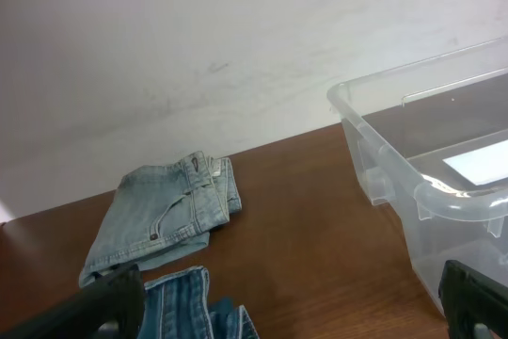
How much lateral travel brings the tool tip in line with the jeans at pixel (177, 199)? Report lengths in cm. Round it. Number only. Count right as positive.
-18
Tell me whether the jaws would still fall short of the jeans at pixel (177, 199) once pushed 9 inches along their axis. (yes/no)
yes
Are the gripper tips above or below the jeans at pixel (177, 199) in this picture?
below
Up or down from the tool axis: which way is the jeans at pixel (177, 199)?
down
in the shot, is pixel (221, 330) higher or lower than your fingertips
lower
